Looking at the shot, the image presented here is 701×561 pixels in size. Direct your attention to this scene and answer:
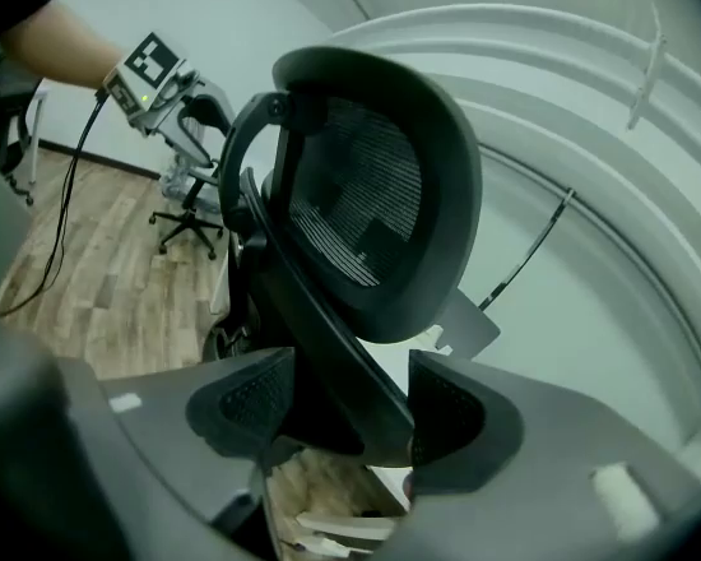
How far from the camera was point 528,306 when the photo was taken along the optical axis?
0.722 m

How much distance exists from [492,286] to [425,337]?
0.490 m

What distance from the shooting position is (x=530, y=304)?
71.4 centimetres

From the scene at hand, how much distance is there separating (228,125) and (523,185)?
1235 millimetres

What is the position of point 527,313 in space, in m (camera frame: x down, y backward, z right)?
(0.174, -0.723, 0.834)

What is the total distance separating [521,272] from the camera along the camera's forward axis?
748 millimetres

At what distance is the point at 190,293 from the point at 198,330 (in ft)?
0.896

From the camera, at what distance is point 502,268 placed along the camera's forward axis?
0.813 m

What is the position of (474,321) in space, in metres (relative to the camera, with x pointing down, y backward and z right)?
(0.163, -0.646, 0.463)

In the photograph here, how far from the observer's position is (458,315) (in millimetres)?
684

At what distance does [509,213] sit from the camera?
0.785m

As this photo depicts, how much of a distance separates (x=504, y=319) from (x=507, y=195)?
2.107 feet

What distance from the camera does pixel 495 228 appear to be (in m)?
0.834

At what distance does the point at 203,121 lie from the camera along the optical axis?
19.0 cm

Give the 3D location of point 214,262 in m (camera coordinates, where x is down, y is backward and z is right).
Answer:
(-0.124, -1.308, -1.047)

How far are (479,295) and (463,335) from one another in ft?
1.132

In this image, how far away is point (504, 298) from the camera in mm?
801
